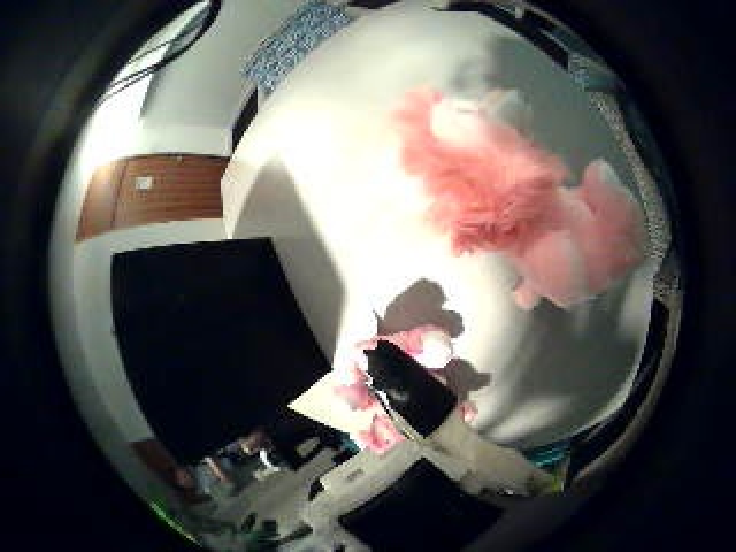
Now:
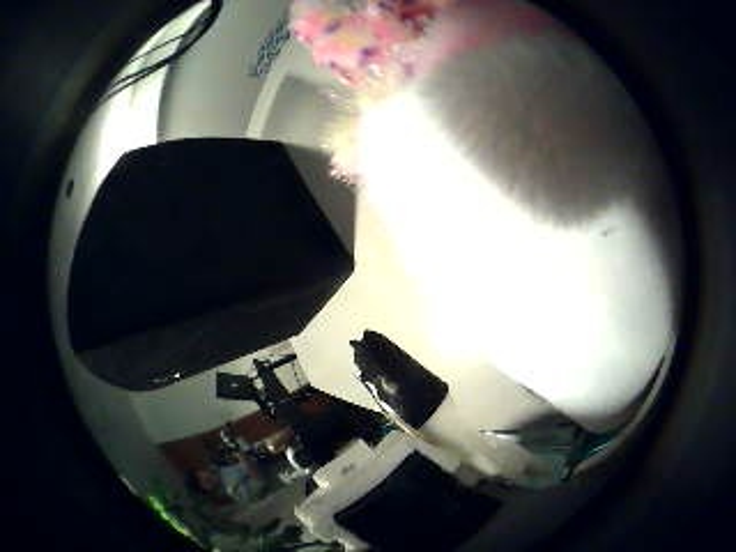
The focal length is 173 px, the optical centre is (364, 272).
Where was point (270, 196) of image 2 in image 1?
[276, 330]
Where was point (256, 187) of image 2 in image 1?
[265, 322]
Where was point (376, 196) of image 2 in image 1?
[345, 349]
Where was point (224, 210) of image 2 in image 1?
[254, 353]
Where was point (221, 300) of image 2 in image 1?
[275, 409]
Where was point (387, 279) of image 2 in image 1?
[348, 382]
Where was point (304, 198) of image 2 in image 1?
[297, 322]
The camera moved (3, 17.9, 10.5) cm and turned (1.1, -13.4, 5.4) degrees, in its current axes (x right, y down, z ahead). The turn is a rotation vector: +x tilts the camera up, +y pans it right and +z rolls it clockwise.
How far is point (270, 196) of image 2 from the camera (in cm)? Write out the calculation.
Match in image 1: (276, 330)
Lens distortion: too large to triangulate
Estimated depth ≈ 15.4 cm
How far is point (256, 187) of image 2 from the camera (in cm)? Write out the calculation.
Match in image 1: (265, 322)
Lens distortion: too large to triangulate
Estimated depth ≈ 15.1 cm
